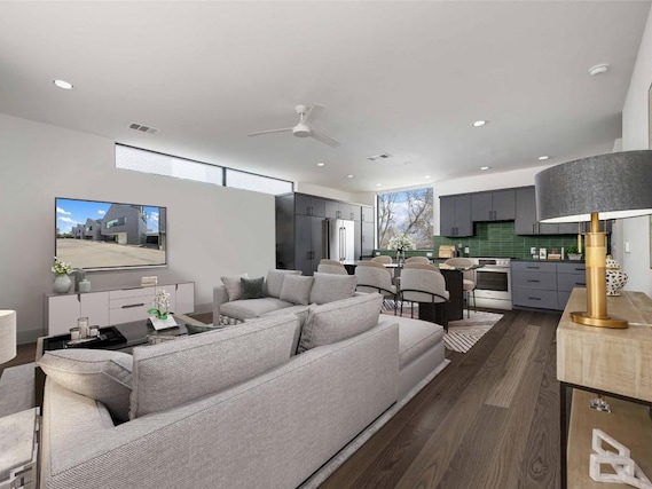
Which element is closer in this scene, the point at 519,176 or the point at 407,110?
the point at 407,110

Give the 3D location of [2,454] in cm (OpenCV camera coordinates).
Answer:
(-97, 63, 93)

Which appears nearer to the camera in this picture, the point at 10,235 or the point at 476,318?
the point at 10,235

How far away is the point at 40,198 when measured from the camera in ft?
12.7

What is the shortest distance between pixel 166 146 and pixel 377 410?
4.58 meters

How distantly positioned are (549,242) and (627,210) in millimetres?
5900

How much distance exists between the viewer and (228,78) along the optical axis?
2.86 metres

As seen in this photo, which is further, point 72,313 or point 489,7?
point 72,313

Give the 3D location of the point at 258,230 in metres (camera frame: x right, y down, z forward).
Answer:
(-1.37, -0.28, 6.38)

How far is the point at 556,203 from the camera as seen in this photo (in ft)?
4.10

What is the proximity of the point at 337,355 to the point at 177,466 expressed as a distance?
0.88 meters

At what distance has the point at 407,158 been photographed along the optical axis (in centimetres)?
545

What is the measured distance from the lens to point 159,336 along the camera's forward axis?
261cm

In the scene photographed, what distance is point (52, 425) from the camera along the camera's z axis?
0.99 m

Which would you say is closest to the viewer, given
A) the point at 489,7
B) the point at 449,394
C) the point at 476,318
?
the point at 489,7

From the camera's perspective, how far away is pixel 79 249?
13.5ft

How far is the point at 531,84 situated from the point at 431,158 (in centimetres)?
243

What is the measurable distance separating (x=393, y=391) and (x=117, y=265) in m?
4.20

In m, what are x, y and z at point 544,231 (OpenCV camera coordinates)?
(4.01, -0.23, 5.89)

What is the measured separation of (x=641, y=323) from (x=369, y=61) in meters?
2.44

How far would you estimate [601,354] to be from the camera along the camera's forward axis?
108cm

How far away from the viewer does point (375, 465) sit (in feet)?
5.54

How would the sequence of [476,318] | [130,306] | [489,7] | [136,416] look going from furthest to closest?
[476,318]
[130,306]
[489,7]
[136,416]
